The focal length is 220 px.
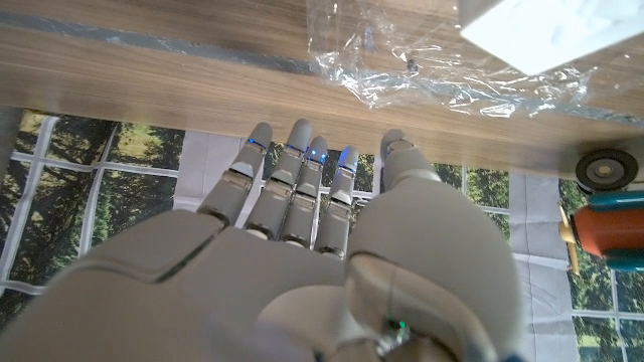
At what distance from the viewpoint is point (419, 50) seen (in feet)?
0.565

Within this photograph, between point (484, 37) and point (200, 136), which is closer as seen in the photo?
point (484, 37)

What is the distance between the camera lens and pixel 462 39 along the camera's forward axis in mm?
159

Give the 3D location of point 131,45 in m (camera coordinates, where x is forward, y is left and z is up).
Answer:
(0.198, 0.172, 0.117)

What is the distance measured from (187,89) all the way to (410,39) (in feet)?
0.827

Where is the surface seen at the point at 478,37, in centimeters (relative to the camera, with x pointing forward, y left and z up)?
(8.6, -5.9, 5.4)

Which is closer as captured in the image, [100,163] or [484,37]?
[484,37]

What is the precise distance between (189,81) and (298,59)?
14.0 cm

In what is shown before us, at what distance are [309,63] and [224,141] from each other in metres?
0.301

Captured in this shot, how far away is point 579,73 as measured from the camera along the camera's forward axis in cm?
18.1

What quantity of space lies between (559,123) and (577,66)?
12.9 cm

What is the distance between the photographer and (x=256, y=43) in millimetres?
182

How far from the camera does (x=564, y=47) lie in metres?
0.088

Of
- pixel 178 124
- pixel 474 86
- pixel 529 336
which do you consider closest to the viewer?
pixel 474 86

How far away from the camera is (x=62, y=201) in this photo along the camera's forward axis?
40.6 cm

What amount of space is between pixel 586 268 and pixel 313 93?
2.423ft

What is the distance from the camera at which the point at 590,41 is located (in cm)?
8.3

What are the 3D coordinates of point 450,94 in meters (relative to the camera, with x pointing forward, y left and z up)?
(0.227, -0.126, 0.089)

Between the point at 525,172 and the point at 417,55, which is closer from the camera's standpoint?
the point at 417,55

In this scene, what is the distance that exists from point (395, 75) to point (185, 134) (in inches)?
15.82

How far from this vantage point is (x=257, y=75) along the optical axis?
226 millimetres

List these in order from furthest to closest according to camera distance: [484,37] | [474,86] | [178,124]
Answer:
[178,124], [474,86], [484,37]

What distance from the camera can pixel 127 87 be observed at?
0.914 feet
